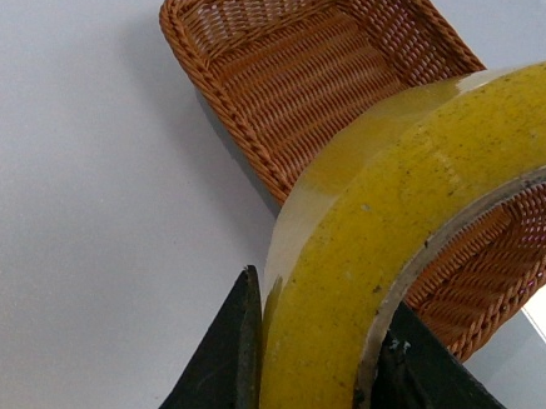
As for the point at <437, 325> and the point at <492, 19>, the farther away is the point at <492, 19>.
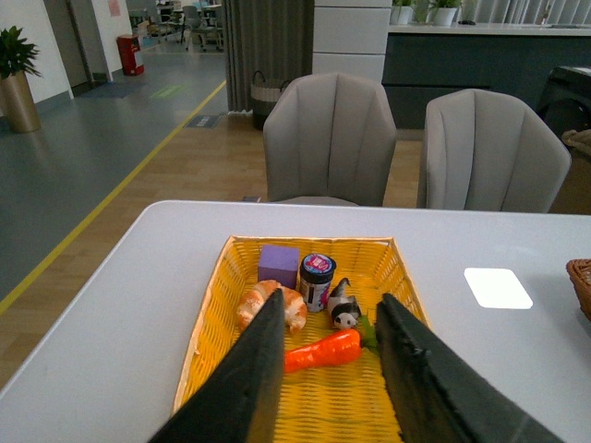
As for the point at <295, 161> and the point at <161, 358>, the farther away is the point at <295, 161>.
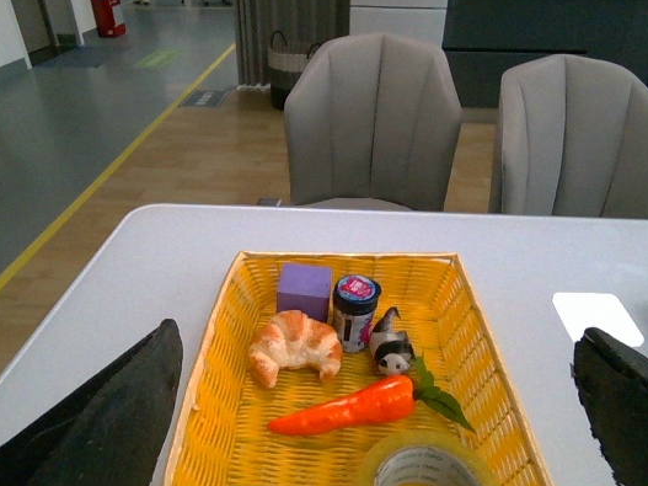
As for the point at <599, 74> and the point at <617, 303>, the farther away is the point at <599, 74>.
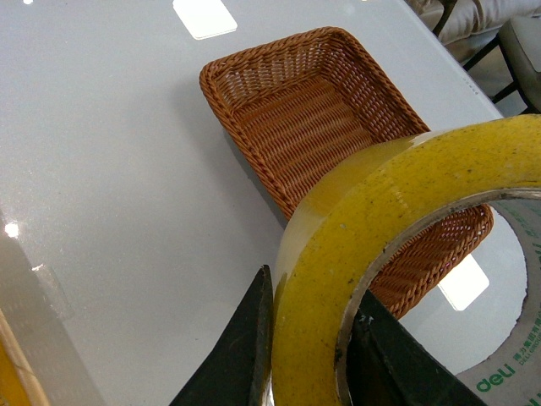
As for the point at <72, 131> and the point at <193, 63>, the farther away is the point at <193, 63>.
